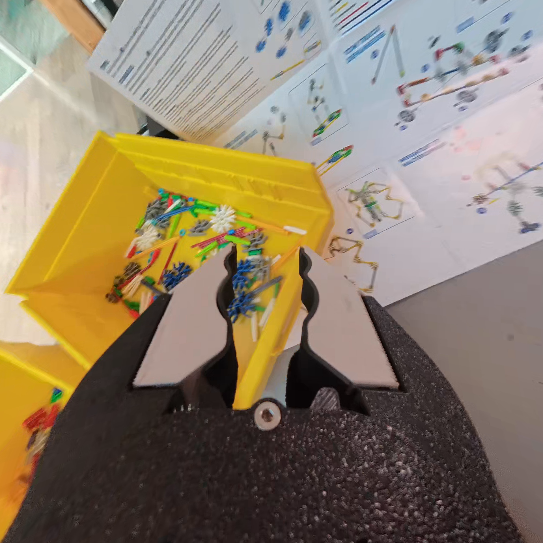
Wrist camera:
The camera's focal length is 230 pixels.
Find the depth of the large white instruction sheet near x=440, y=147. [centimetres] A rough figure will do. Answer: Roughly 24 cm.
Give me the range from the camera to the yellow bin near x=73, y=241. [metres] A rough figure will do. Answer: Depth: 0.29 m.
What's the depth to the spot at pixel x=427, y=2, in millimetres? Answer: Approximately 216 mm.
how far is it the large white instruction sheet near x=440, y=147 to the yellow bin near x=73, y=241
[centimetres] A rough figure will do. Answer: Best guess: 44 cm.
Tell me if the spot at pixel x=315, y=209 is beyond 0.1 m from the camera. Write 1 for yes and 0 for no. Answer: 1
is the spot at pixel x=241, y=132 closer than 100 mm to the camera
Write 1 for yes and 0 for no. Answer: 0
